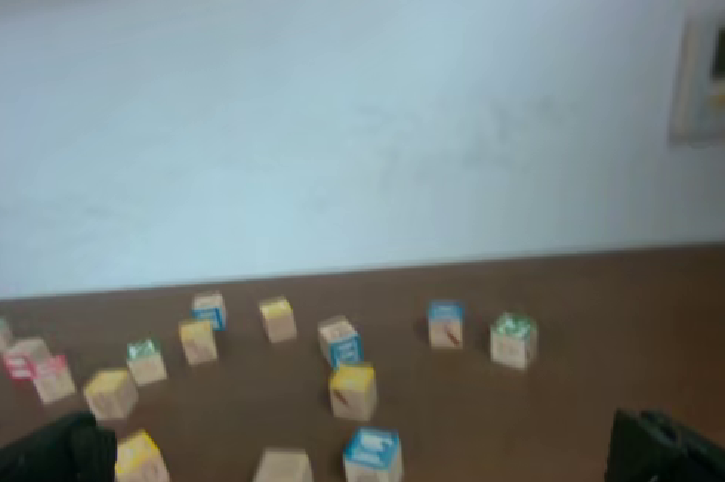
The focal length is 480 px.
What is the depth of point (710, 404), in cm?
36.4
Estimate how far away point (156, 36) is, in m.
0.57
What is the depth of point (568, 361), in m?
0.43
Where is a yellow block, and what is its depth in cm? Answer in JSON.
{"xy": [351, 379], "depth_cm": 39.9}
